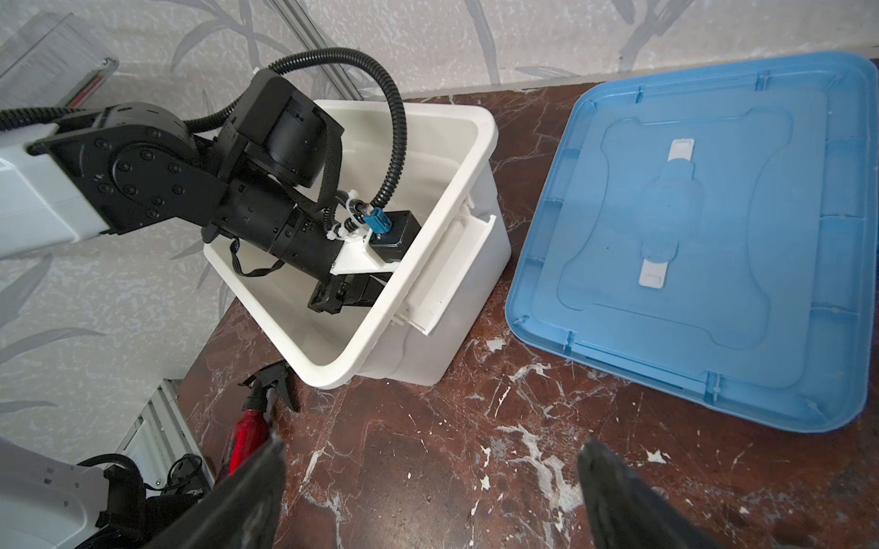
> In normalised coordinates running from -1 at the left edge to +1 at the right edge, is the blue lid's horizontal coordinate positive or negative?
Positive.
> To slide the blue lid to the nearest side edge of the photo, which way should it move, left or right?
Right.
